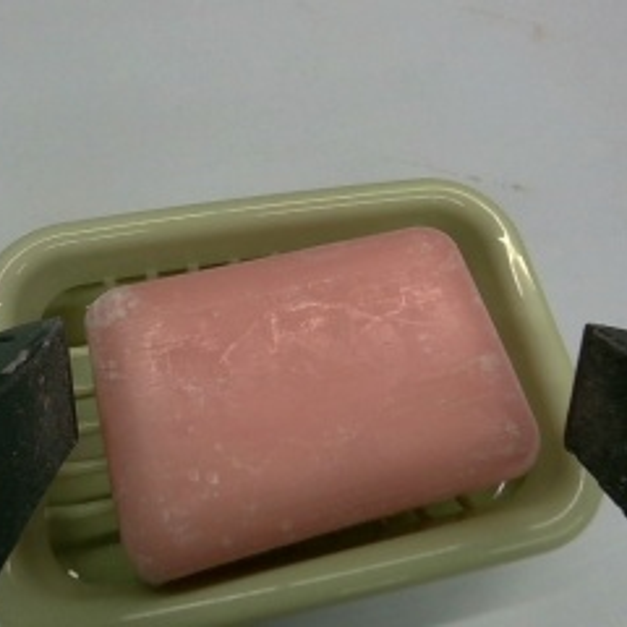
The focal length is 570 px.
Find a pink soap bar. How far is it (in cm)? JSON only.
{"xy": [312, 398], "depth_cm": 10.0}
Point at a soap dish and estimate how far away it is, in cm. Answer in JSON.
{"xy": [69, 583], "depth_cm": 10.5}
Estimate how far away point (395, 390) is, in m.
0.101
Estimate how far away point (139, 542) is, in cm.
9.2
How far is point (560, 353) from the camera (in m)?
0.121
